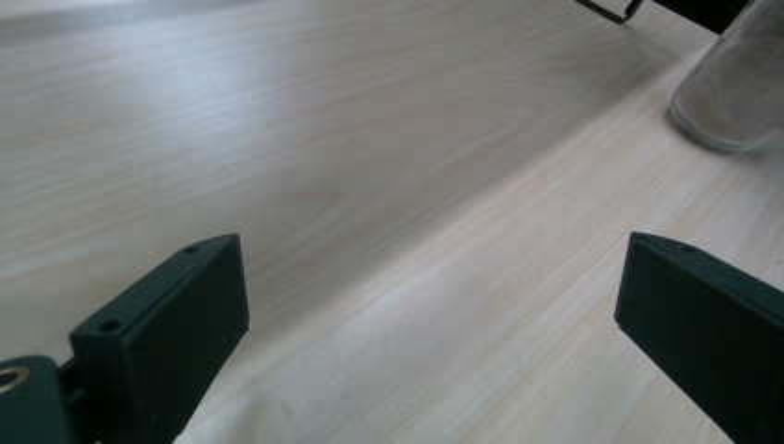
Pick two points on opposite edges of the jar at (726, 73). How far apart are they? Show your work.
Actual size ≈ 6.3 cm
Endpoints: (726, 30), (726, 150)
Apparent size = 150 − 30 = 120 px
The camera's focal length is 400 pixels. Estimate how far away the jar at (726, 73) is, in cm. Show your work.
Depth = focal length × actual size / apparent size = 400 × 6.3 / 120 = 21.0 cm
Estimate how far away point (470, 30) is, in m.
0.265
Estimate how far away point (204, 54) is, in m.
0.204
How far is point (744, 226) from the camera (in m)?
0.194
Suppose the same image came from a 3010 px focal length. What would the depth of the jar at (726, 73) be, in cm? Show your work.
Depth = focal length × actual size / apparent size = 3010 × 6.3 / 120 = 158.0 cm
